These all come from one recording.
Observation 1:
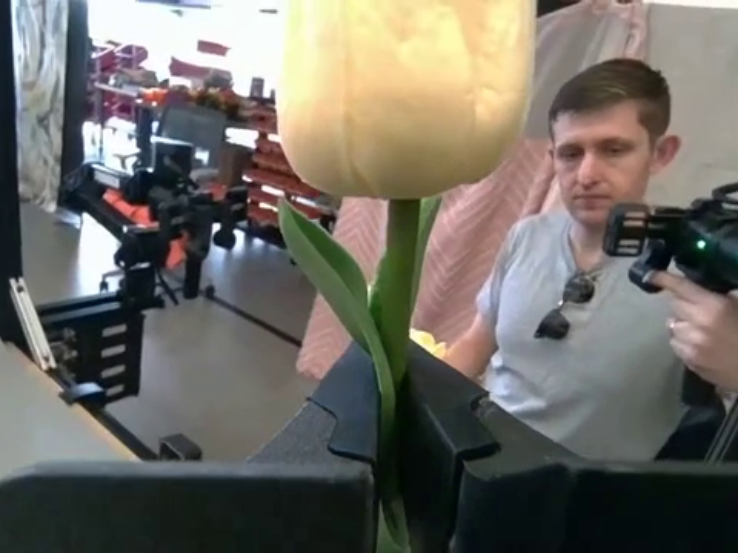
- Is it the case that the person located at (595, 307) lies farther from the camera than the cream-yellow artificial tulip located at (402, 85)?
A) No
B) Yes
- B)
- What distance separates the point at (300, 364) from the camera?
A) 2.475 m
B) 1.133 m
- A)
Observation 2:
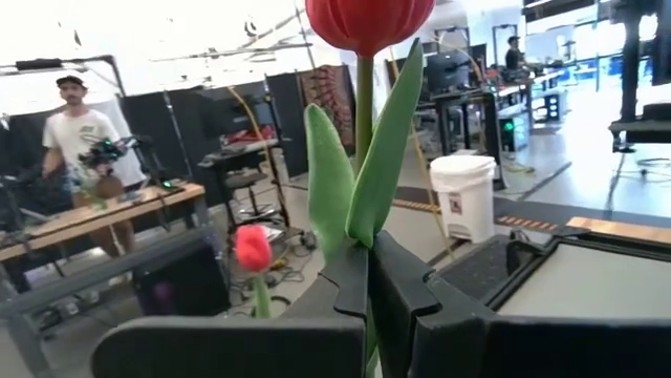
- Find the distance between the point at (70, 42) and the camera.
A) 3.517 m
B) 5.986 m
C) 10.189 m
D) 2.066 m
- A)
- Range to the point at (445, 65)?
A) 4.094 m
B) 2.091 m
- A)
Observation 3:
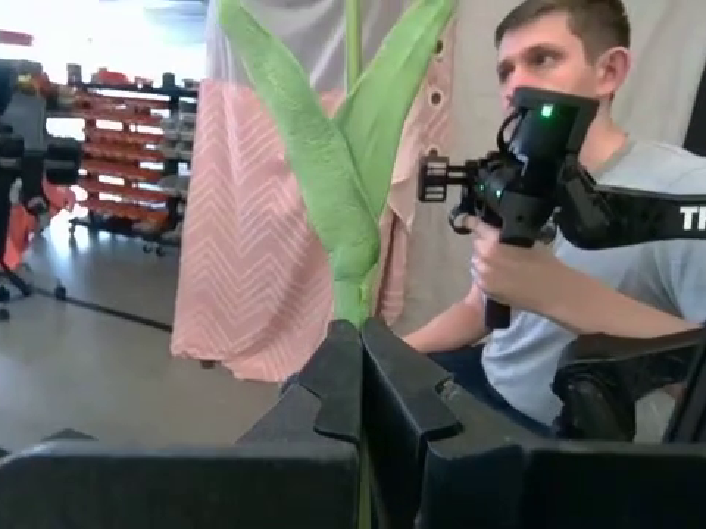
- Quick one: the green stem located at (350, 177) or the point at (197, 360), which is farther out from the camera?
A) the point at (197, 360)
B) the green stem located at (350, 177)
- A)
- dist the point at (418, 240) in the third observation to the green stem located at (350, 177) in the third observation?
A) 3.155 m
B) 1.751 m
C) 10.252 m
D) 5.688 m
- B)
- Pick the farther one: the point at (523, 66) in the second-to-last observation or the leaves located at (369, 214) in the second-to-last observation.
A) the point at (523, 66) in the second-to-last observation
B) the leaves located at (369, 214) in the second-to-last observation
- A)
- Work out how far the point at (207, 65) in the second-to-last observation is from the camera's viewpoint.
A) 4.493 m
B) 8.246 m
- A)
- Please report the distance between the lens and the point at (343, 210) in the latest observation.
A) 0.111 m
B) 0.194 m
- A)
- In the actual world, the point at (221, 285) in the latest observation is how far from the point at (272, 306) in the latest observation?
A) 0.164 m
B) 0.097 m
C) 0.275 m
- C)
